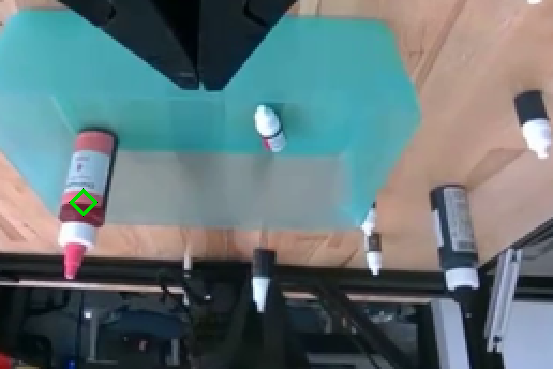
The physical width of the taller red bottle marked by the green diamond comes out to 3.3 centimetres.
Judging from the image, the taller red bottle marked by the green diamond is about 11.9 centimetres long.
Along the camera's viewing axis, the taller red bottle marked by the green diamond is 38.1 centimetres out.
